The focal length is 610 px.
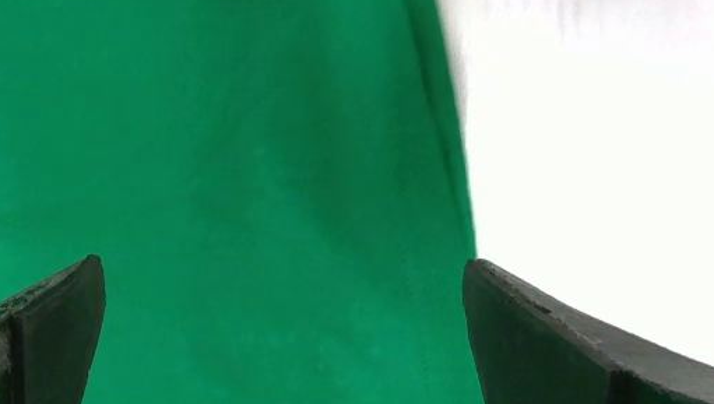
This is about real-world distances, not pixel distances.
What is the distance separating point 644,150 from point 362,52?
0.300ft

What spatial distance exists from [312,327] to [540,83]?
0.110m

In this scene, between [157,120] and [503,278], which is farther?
[157,120]

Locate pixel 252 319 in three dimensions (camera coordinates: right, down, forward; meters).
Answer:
(-0.038, 0.042, 0.214)

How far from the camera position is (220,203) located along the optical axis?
0.203 meters

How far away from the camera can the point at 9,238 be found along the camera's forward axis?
210mm

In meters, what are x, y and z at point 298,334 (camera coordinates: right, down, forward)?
(-0.021, 0.047, 0.214)

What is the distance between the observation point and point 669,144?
19.2 cm

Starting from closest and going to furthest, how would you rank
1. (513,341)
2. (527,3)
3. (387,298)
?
(513,341)
(527,3)
(387,298)

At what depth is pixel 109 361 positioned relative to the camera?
221mm

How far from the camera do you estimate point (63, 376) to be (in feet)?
0.382

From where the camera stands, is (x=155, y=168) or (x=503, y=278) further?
(x=155, y=168)

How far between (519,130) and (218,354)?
0.130m

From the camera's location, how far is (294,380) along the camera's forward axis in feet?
0.720

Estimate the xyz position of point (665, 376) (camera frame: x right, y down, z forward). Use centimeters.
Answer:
(4.0, 2.3, 8.3)

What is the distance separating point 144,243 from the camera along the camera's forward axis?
20.8 cm

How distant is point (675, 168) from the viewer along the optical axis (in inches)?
7.64

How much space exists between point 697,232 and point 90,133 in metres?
0.200

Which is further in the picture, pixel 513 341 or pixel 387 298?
pixel 387 298

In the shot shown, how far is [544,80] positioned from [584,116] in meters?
0.017

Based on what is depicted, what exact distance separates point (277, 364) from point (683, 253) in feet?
0.458

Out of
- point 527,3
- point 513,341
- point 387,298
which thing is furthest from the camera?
point 387,298

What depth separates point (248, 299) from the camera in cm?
21.2
